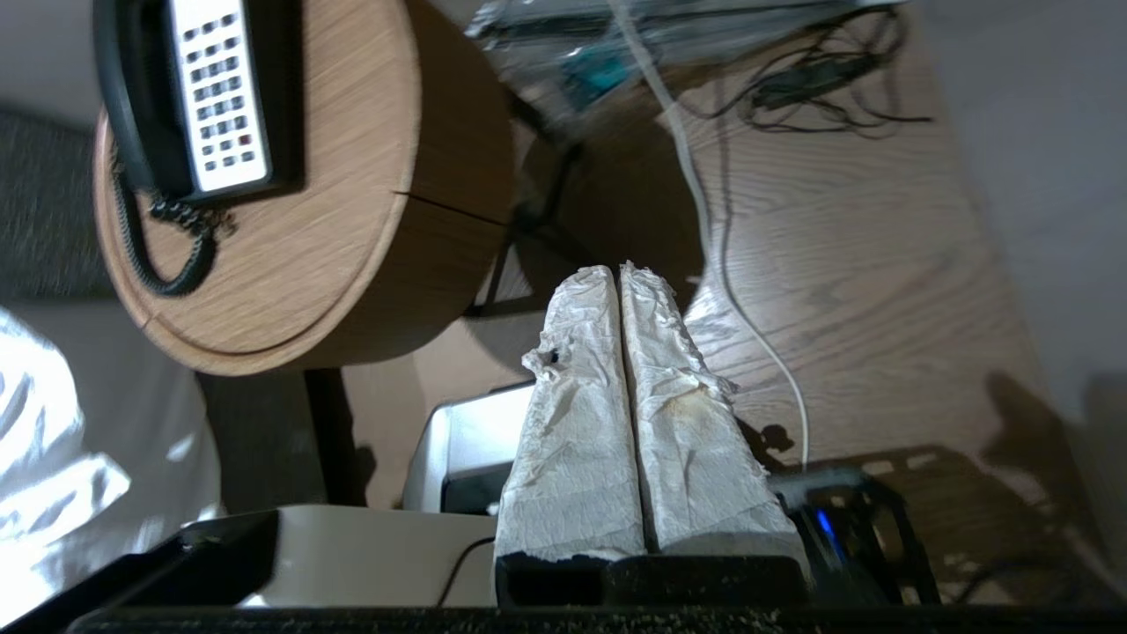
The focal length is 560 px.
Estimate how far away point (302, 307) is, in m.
0.447
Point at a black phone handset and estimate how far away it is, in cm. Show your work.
Position in the image: (201, 104)
Opposite edges: (115, 148), (302, 144)
Size in the image = √((302 − 115)² + (148 − 144)²) = 187 px
Actual size ≈ 15.1 cm
Distance from the camera = focal length × actual size / size in the image = 560 × 15.1 / 187 = 45.2 cm
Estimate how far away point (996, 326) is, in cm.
77.0
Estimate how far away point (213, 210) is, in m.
0.492
